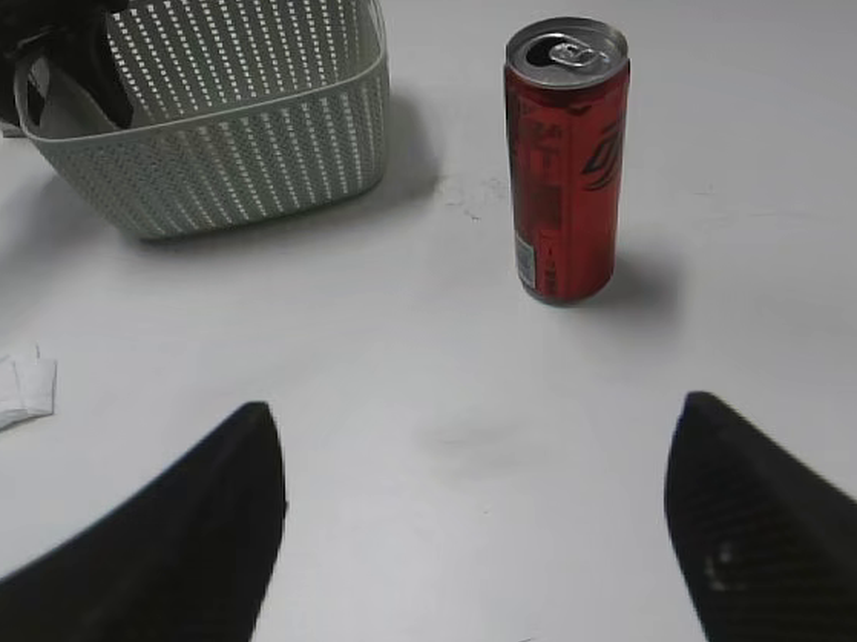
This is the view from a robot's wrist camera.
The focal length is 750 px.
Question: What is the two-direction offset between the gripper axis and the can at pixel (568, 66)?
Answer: right 41 millimetres; up 33 millimetres

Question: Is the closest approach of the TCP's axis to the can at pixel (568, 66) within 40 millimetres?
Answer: no

